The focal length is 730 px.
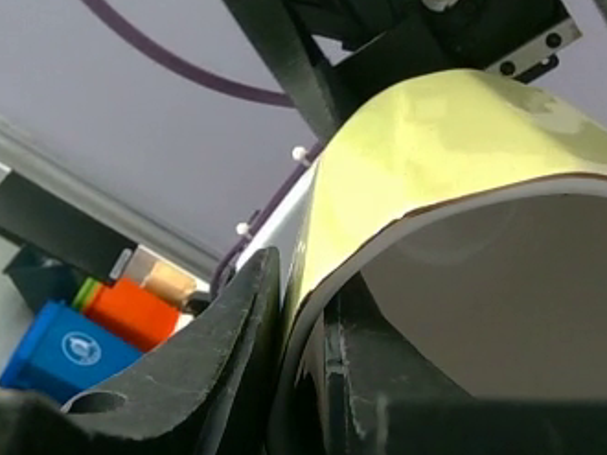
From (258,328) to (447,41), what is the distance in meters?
0.213

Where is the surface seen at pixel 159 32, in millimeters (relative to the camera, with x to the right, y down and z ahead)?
(-157, -213, 779)

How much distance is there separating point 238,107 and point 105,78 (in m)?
0.155

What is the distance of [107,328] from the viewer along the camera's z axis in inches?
121.29

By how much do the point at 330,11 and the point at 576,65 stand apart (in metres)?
0.528

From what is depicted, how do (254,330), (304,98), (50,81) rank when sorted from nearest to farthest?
(254,330), (304,98), (50,81)

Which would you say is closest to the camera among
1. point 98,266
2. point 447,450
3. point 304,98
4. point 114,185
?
point 447,450

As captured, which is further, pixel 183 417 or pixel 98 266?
pixel 98 266

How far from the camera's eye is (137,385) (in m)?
0.080

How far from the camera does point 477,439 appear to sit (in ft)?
0.108

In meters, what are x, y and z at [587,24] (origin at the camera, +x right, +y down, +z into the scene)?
(0.289, -0.206, 0.711)

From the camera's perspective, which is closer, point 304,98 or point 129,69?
point 304,98

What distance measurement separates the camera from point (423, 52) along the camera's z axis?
277 mm

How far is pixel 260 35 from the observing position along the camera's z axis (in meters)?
0.269

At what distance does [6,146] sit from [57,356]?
7.213 feet

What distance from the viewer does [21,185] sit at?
0.943 m

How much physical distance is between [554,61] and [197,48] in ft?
1.851

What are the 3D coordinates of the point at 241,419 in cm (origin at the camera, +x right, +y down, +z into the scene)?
(-0.6, 1.9, 7.3)

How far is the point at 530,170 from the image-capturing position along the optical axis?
0.355 ft

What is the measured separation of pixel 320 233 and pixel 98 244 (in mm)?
886

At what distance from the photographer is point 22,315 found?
3.070 m

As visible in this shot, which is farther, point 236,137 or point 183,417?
point 236,137

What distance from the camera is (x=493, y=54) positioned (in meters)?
0.283
